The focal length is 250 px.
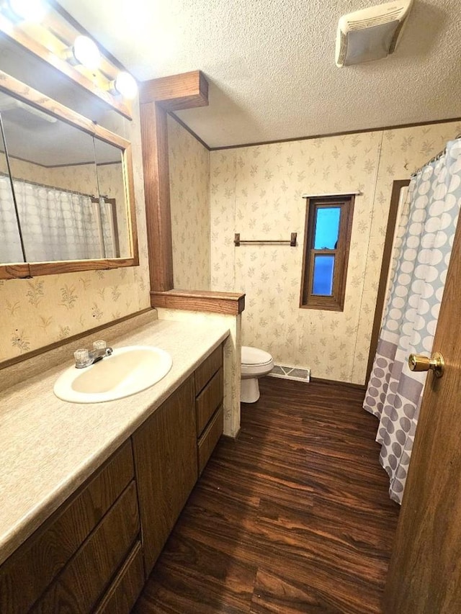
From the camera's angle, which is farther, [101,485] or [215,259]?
[215,259]

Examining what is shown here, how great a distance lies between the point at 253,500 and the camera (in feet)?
4.37

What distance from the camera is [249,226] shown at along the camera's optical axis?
2400 mm

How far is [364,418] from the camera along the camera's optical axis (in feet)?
6.47

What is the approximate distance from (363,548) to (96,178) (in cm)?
205

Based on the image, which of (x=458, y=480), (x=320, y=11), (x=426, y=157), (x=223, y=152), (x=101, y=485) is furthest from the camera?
(x=223, y=152)

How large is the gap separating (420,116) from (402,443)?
216cm

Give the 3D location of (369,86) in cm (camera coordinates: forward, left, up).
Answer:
(145, -80, 127)

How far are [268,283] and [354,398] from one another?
4.21 feet

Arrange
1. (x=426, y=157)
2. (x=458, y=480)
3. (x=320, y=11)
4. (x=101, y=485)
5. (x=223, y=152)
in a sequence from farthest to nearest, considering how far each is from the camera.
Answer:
(x=223, y=152) > (x=426, y=157) > (x=320, y=11) > (x=101, y=485) > (x=458, y=480)

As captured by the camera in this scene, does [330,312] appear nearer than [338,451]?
No

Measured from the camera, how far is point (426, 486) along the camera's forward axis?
652mm

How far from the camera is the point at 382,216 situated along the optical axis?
6.75 feet

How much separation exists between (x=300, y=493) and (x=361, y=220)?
2013 millimetres

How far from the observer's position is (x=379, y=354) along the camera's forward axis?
189 centimetres

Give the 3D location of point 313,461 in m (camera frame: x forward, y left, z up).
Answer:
(1.57, -0.51, -0.96)

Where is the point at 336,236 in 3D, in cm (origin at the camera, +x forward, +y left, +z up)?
(230, -96, 64)

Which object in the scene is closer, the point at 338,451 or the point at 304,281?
the point at 338,451

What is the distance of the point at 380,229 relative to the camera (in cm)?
208

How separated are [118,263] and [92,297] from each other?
0.21 meters

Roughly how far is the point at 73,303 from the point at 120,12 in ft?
3.98

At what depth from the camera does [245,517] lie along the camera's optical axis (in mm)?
1253

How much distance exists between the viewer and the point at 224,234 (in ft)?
8.19
